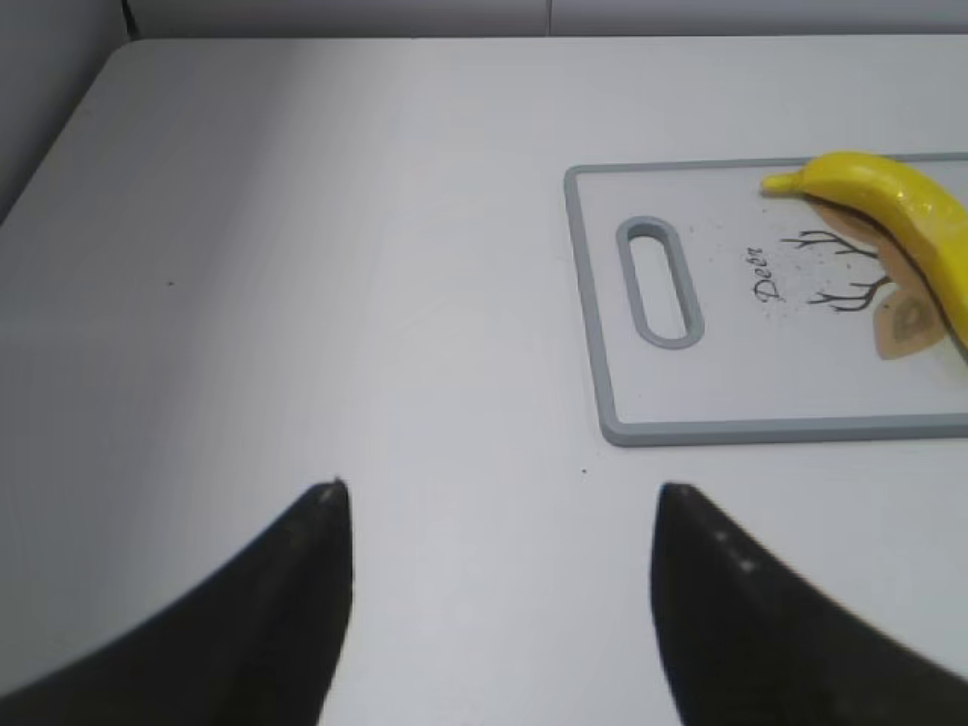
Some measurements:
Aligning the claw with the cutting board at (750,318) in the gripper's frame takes 15.1 cm right and 6.9 cm down.
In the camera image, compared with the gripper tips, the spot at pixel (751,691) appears lower.
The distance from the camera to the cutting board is 44.0 cm.
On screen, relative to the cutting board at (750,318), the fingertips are lower.
